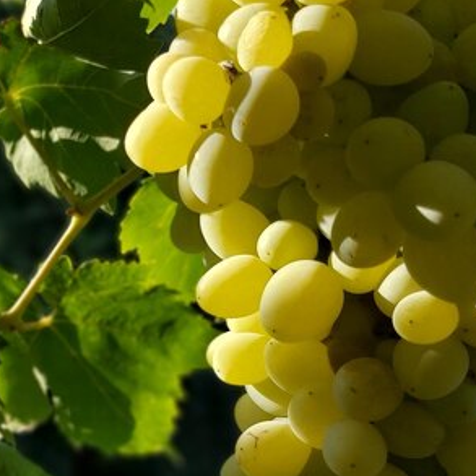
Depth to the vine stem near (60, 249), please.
Roughly 50.8 centimeters from the viewpoint.

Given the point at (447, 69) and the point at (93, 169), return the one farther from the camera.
Farther: the point at (93, 169)

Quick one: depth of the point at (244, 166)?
Around 42.7 centimeters.

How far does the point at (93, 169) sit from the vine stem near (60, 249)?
That's roughly 2.3 centimeters.

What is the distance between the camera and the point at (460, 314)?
Close to 41.8 centimeters.

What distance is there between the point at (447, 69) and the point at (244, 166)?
Around 5.2 centimeters, point to point.

